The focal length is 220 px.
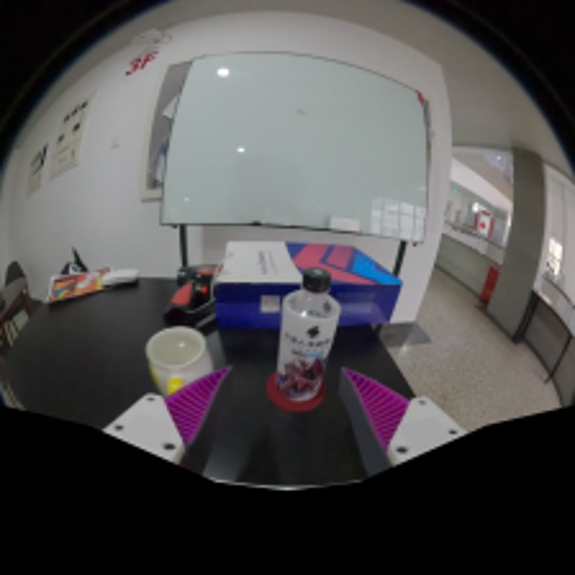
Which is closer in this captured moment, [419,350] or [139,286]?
[139,286]

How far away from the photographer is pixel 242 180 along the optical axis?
0.795 metres

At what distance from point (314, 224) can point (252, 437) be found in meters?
0.798

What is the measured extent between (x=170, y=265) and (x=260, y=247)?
999mm

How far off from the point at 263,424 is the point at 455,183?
4.970 m

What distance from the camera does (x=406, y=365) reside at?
56.86 inches

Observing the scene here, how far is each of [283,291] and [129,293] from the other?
0.433m

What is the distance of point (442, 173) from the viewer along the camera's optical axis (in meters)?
1.199

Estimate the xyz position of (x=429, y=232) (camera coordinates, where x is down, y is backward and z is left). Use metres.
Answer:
(-0.412, -1.416, -1.075)

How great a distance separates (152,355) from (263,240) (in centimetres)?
113.4

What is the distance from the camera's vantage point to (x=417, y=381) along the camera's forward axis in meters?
1.294

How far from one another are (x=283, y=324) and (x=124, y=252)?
154.5 cm

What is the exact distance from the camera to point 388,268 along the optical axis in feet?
4.922

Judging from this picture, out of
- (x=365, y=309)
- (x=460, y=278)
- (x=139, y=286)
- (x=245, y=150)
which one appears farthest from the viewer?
(x=460, y=278)

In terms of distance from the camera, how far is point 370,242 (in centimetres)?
138.9

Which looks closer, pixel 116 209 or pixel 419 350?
pixel 116 209

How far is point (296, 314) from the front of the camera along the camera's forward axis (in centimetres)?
23.3

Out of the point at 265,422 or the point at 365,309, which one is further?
the point at 365,309

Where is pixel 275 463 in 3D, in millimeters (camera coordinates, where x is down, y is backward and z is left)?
(212, -205, 14)

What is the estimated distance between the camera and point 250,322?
44.8 centimetres

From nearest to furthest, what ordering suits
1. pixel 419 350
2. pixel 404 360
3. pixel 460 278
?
pixel 404 360, pixel 419 350, pixel 460 278

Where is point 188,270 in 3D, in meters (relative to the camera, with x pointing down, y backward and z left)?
(-0.040, -0.522, 0.247)

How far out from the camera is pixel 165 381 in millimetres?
227
